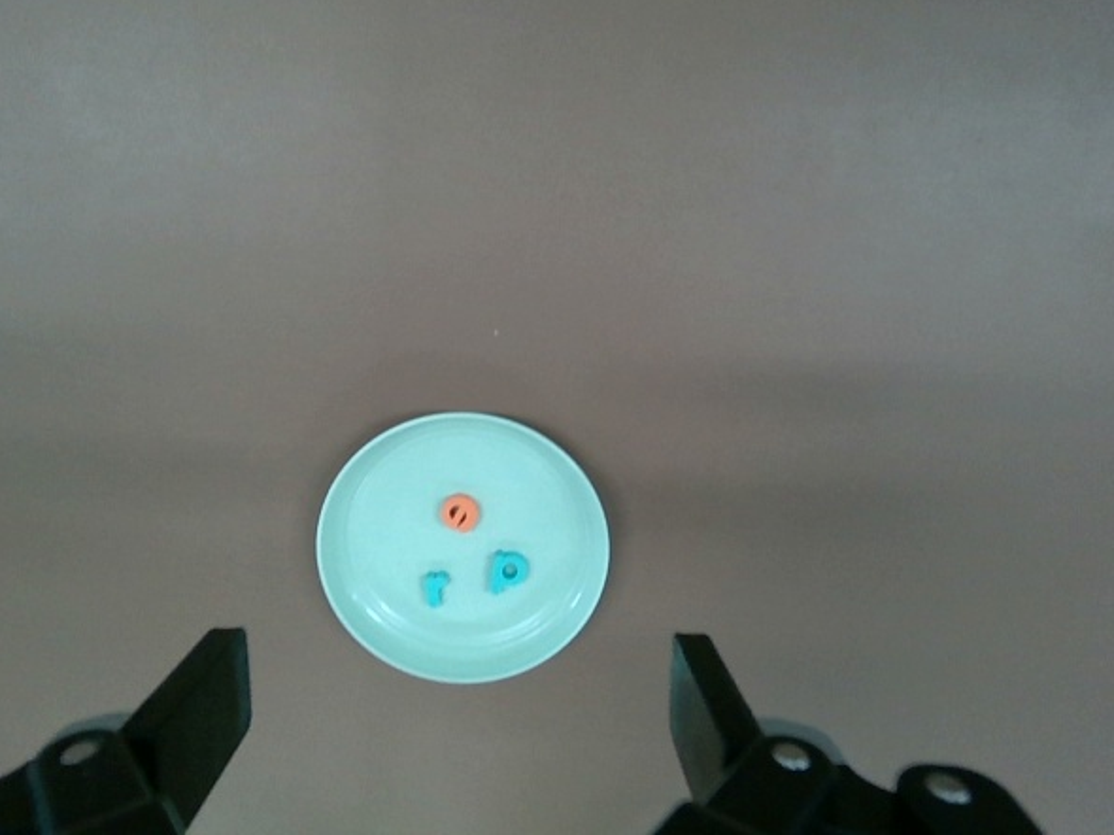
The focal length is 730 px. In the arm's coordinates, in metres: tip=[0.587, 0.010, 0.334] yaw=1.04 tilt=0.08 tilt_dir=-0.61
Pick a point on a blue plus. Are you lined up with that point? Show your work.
Blue plus: pixel (512, 569)
Going straight down, the gripper lands at: (495, 378)
Gap right in the picture ≈ 0.009 m
Gap up in the picture ≈ -0.137 m
Picture right, in the arm's axes = (cos(yaw), sin(yaw)) = (cos(1.04), sin(1.04)) = (0.506, 0.862)
Picture up, in the arm's axes = (-sin(yaw), cos(yaw)) = (-0.862, 0.506)
Move = gap right * picture right + gap up * picture up = 0.009 * (0.506, 0.862) + (-0.137) * (-0.862, 0.506) = (0.123, -0.062) m
Goal = tip + move = (0.587, 0.010) + (0.123, -0.062) = (0.710, -0.052) m
Distance to move = sqrt(0.123^2 + (-0.062)^2) = 0.138 m
Lined up (within 0.02 m)? 0.138 >= 0.02, so no
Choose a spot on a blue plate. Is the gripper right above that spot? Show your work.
Blue plate: pixel (474, 607)
Going straight down, the gripper lands at: (495, 378)
Gap right in the picture ≈ -0.018 m
Gap up in the picture ≈ -0.166 m
Picture right, in the arm's axes = (cos(yaw), sin(yaw)) = (cos(1.04), sin(1.04)) = (0.506, 0.862)
Picture up, in the arm's axes = (-sin(yaw), cos(yaw)) = (-0.862, 0.506)
Move = gap right * picture right + gap up * picture up = -0.018 * (0.506, 0.862) + (-0.166) * (-0.862, 0.506) = (0.134, -0.100) m
Goal = tip + move = (0.587, 0.010) + (0.134, -0.100) = (0.721, -0.090) m
Distance to move = sqrt(0.134^2 + (-0.100)^2) = 0.167 m
Lined up (within 0.02 m)? 0.167 >= 0.02, so no
